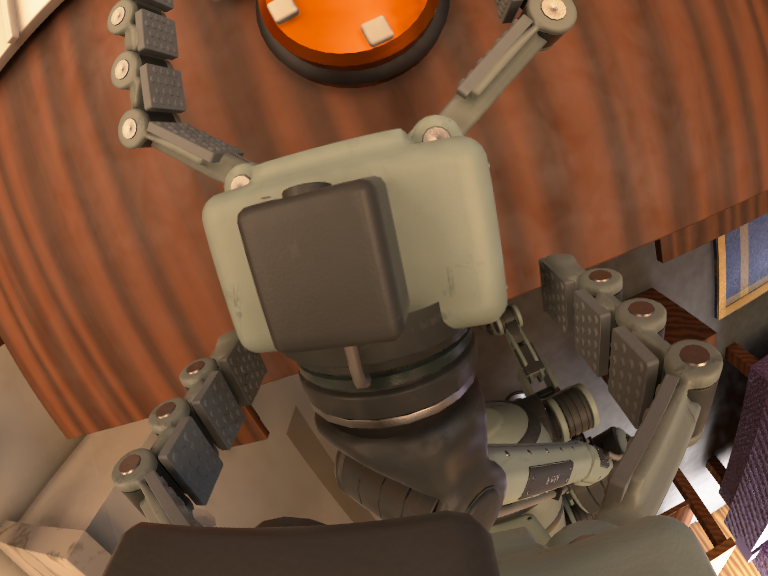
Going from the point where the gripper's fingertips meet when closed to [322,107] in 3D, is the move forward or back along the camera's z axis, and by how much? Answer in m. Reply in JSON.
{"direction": "forward", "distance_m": 0.078}

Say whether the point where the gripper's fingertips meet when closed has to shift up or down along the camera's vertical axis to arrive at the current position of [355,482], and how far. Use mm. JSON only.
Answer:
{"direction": "down", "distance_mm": 72}

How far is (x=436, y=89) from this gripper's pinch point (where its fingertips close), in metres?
0.16

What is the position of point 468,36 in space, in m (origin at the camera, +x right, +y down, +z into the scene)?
(0.054, -0.160, 0.209)

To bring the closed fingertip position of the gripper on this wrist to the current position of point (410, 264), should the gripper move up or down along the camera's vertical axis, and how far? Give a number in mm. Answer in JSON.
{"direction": "up", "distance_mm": 18}

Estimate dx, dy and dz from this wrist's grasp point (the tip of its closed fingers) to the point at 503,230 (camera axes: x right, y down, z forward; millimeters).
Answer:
(77, -51, 105)

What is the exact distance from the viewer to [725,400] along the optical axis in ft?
4.16

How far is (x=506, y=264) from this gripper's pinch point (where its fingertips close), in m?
0.14

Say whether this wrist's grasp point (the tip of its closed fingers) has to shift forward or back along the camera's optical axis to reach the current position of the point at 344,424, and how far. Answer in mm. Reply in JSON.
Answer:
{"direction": "back", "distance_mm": 34}

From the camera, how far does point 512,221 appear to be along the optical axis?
252 millimetres

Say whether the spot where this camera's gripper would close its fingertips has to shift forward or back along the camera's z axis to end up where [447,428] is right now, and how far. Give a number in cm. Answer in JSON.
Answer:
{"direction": "back", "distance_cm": 3.3}

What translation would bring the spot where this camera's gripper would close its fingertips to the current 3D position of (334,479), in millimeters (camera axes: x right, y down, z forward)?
(-156, 578, 948)

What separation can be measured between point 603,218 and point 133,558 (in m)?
0.30

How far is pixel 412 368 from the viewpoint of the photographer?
107 millimetres

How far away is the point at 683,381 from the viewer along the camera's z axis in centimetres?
6.4

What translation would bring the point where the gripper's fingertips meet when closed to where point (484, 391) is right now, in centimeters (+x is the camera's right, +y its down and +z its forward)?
(32.5, 32.7, 107.0)

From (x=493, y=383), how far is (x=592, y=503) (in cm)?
88.6

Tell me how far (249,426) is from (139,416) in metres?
0.37

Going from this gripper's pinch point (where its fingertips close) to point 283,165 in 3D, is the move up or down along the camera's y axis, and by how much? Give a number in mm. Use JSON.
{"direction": "up", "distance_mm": 45}

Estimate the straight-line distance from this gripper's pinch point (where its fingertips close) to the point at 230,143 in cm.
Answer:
17.5
